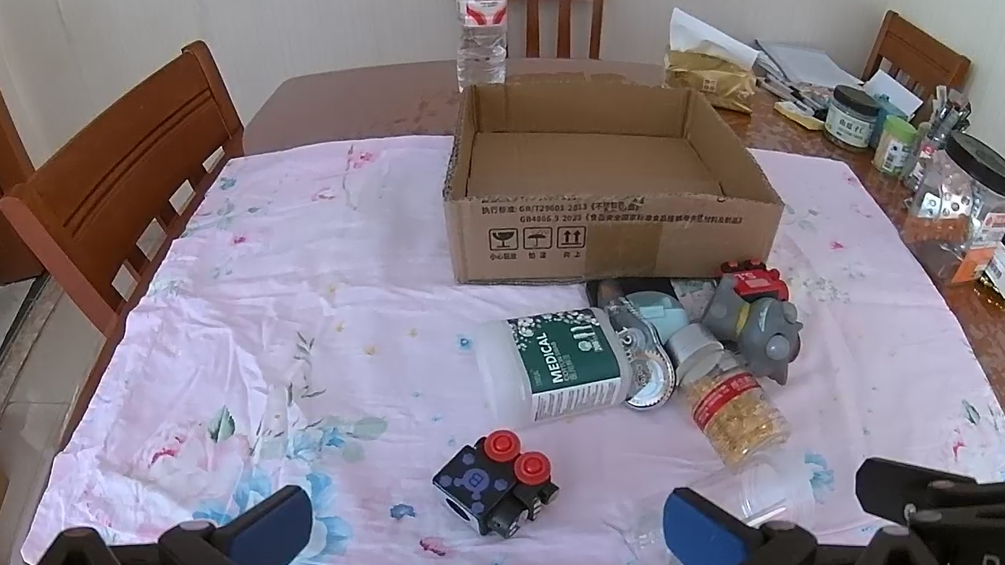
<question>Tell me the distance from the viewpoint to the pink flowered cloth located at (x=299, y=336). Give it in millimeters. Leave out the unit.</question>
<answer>376</answer>
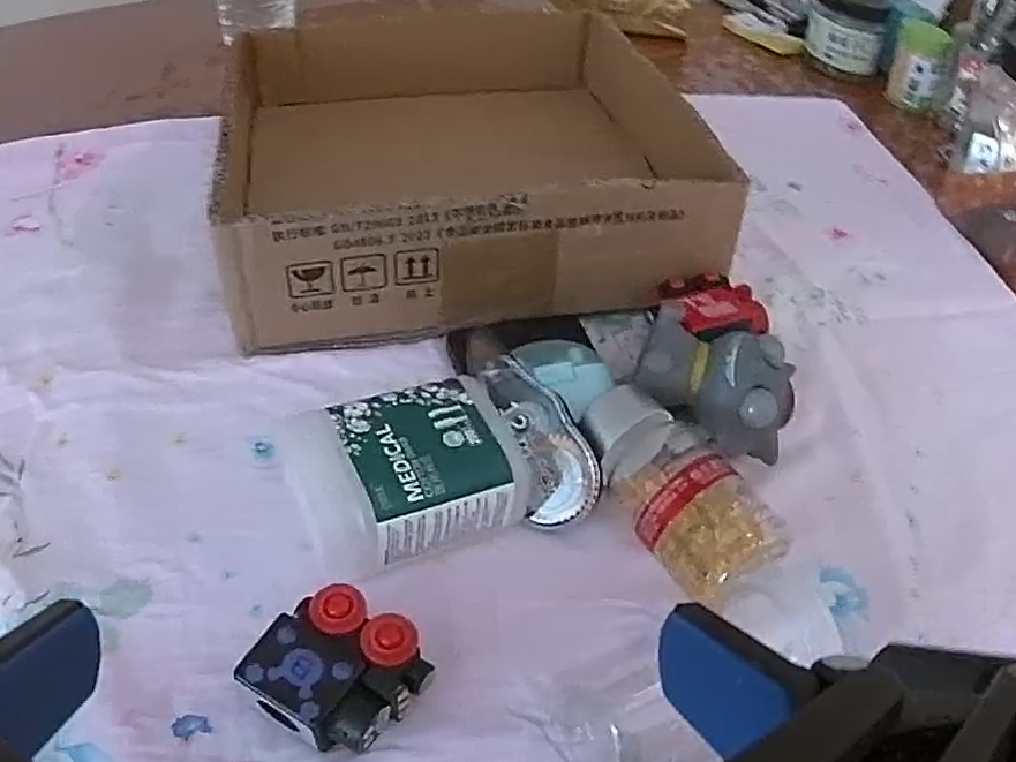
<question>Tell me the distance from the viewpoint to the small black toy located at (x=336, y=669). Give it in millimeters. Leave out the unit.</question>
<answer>271</answer>
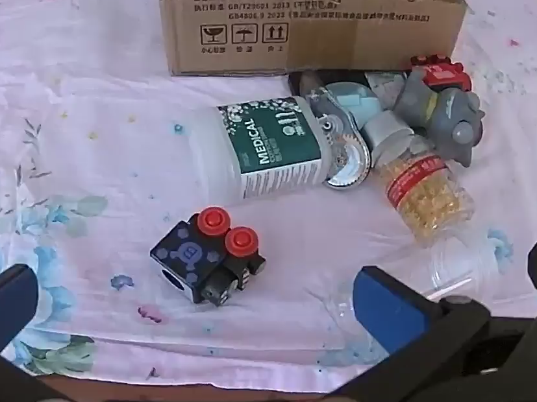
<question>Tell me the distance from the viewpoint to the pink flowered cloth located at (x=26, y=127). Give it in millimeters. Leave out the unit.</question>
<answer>366</answer>
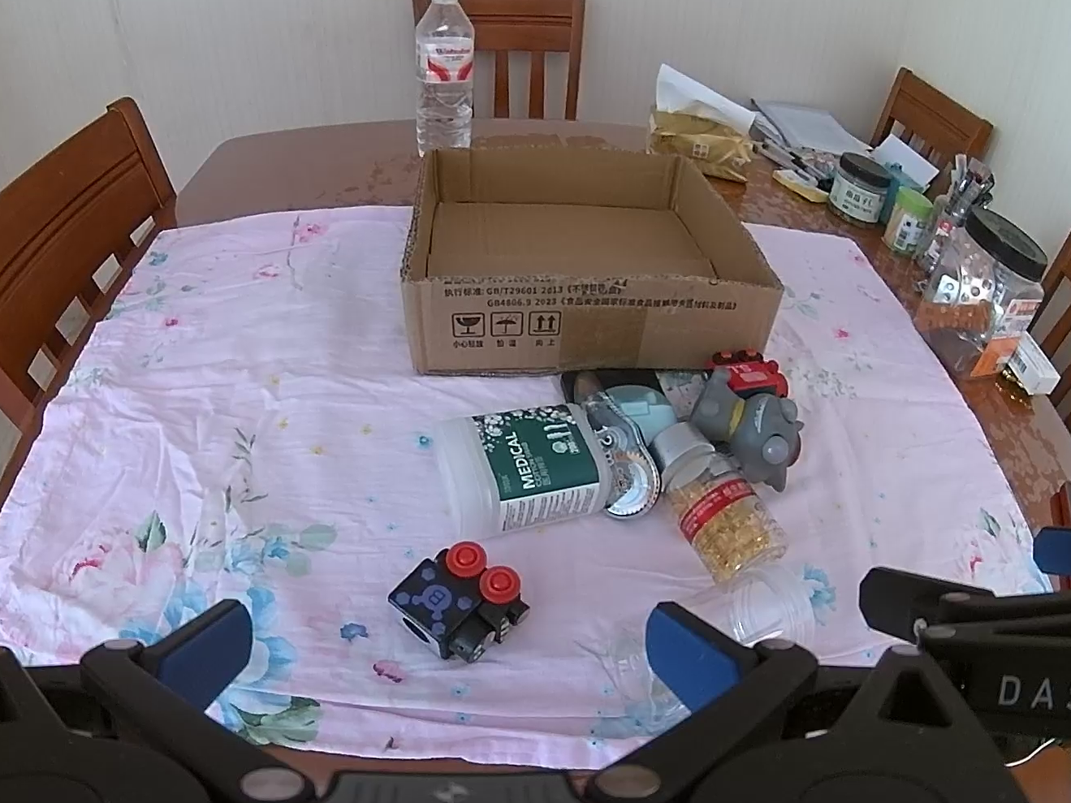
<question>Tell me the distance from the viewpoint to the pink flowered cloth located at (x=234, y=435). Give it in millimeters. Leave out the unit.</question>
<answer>373</answer>
